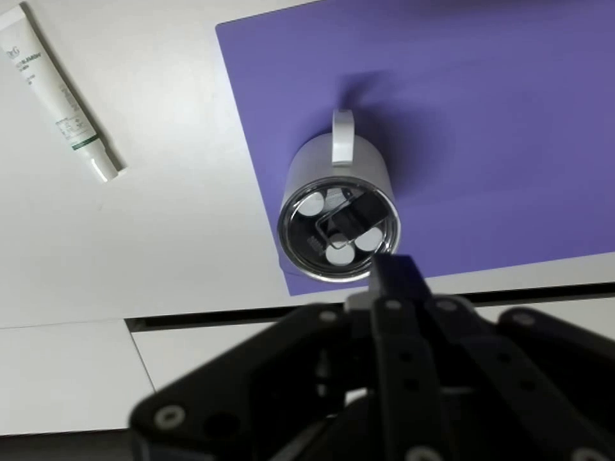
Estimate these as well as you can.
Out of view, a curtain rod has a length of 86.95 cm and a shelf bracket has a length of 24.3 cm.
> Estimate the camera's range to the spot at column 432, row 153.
392 mm
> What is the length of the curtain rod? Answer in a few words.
86.95 cm
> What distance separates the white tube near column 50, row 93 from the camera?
369 mm
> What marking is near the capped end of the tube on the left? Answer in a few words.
A green band
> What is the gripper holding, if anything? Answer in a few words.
Nothing that can be seen
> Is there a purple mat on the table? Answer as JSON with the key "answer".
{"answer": "yes"}
